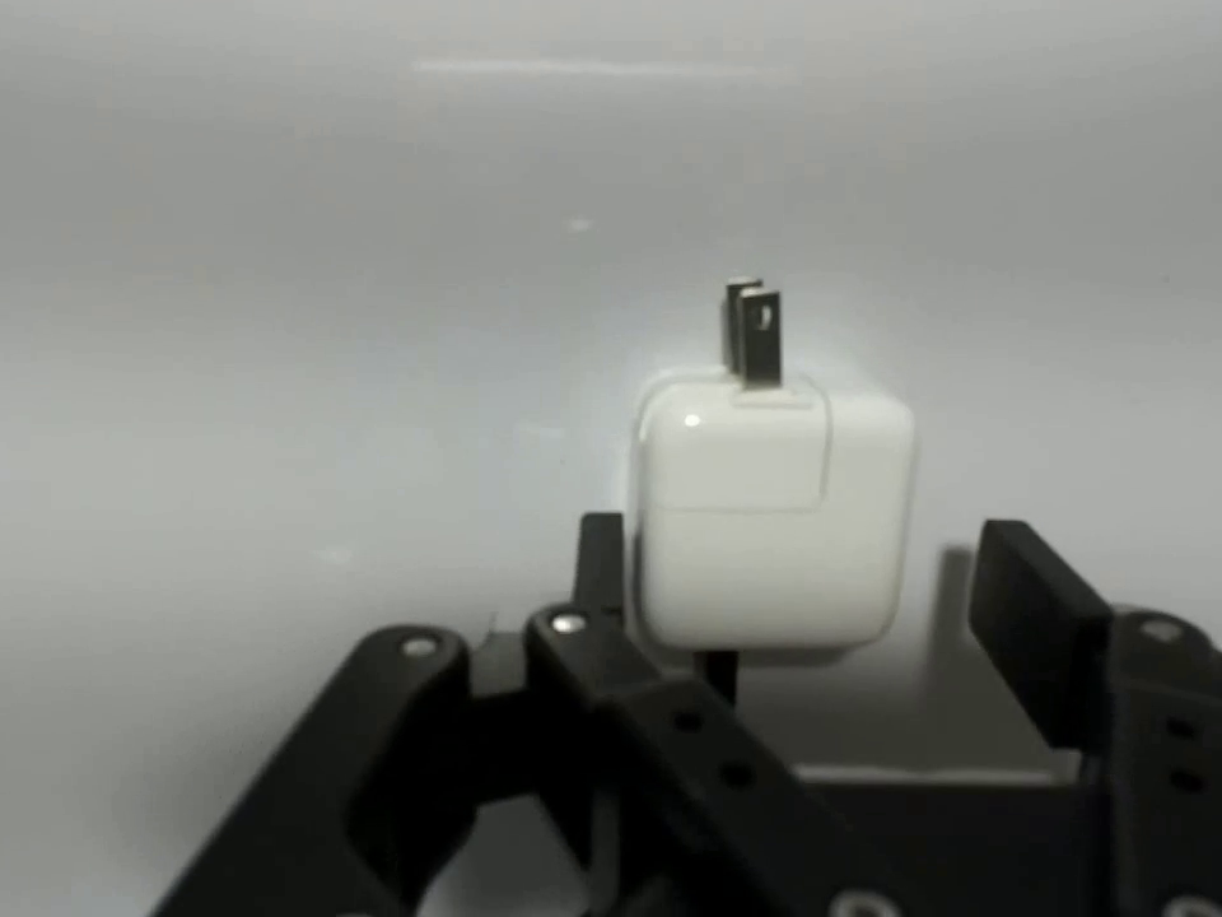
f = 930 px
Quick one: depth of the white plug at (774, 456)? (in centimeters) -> 15.8cm.
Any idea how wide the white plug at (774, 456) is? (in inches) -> 1.9in.
